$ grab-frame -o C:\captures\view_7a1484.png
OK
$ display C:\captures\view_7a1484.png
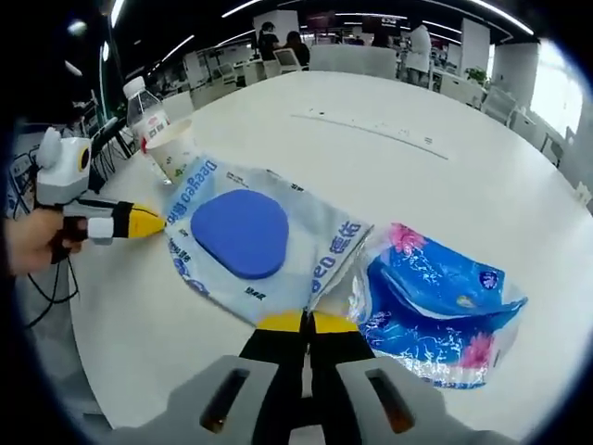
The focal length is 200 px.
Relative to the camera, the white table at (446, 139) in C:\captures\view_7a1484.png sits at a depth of 0.256m.
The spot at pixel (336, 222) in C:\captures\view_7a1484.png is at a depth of 0.151m.
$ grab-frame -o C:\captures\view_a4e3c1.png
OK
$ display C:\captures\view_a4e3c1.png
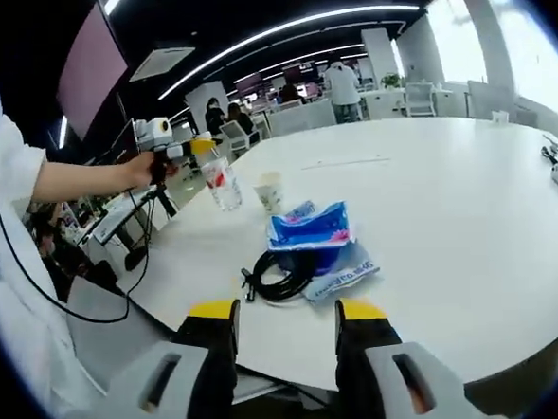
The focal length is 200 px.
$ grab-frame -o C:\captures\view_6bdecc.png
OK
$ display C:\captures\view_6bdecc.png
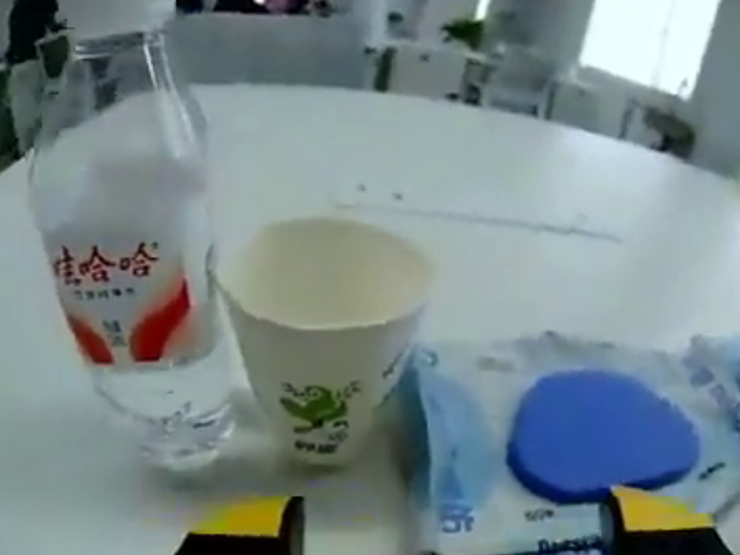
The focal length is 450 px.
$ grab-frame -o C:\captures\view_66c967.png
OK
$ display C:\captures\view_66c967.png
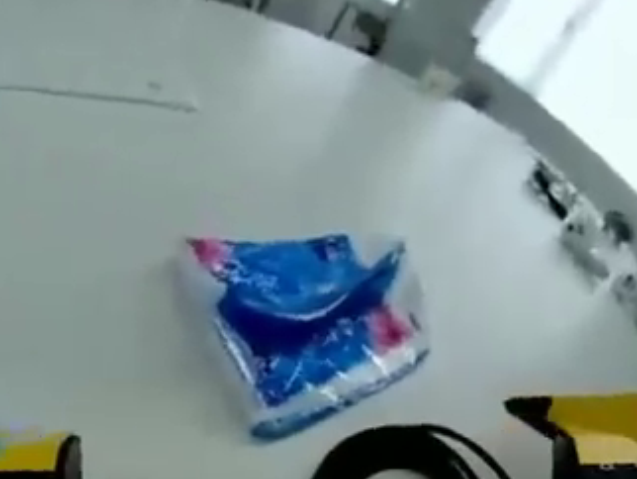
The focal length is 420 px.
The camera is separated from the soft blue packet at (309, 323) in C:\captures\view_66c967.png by 0.206m.
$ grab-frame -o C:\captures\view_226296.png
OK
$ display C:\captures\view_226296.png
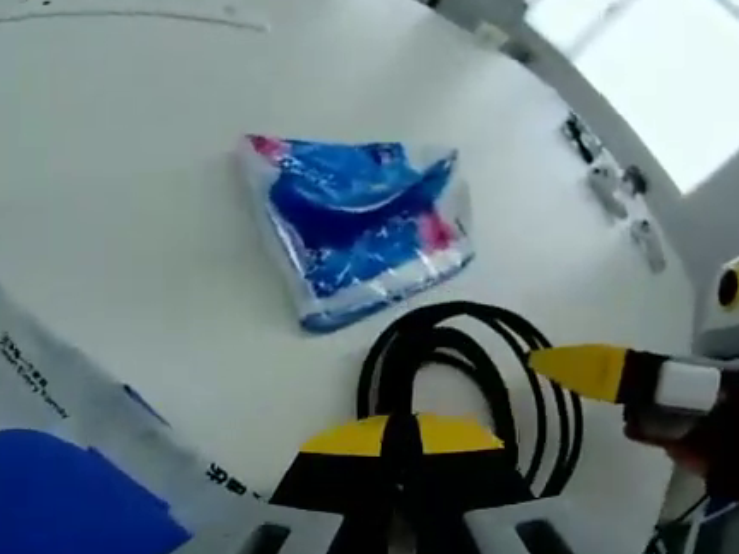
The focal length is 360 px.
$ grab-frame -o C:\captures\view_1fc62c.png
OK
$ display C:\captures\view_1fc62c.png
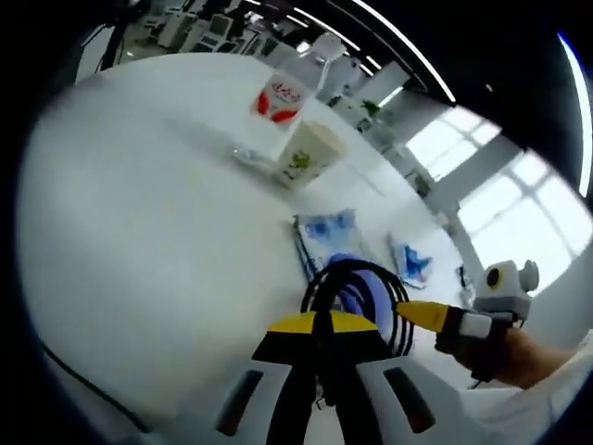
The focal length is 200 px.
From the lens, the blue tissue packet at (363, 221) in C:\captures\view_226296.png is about 0.184m away.
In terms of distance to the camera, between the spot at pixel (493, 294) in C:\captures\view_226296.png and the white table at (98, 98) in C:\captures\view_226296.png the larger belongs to the spot at pixel (493, 294) in C:\captures\view_226296.png.
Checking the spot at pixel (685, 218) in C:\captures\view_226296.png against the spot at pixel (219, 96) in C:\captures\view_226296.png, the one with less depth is the spot at pixel (219, 96) in C:\captures\view_226296.png.
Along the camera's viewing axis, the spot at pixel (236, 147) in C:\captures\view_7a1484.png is 0.276m out.
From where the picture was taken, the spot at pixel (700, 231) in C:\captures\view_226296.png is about 1.328m away.
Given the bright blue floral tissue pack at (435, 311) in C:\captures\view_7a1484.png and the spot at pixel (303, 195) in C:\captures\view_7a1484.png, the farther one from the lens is the spot at pixel (303, 195) in C:\captures\view_7a1484.png.
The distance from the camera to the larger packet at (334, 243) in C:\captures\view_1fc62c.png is 0.238m.
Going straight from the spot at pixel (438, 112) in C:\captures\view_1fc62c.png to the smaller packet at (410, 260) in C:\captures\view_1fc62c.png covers 5.065m.
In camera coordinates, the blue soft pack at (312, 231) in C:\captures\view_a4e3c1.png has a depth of 0.311m.
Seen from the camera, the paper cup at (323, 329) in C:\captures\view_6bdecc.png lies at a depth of 0.124m.
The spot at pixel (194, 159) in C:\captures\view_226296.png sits 0.166m from the camera.
